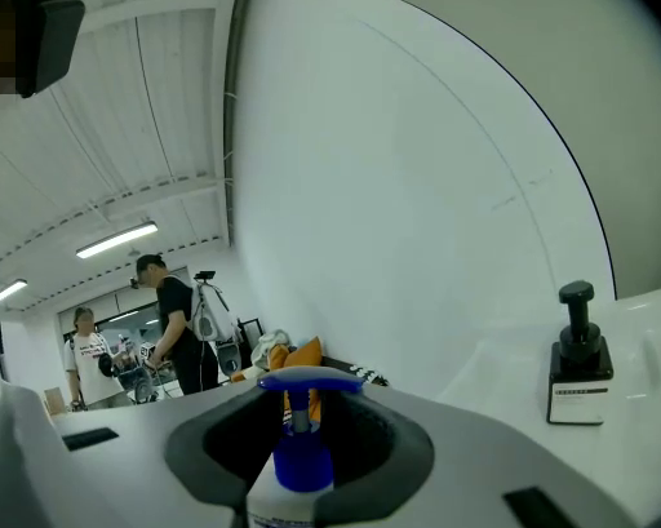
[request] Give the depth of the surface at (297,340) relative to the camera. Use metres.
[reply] 1.367 metres
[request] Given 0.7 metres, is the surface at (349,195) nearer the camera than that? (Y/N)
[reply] Y
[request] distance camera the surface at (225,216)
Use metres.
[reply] 2.358 metres
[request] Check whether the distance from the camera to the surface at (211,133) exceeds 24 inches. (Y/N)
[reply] Y
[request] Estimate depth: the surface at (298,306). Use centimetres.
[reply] 113.9 centimetres
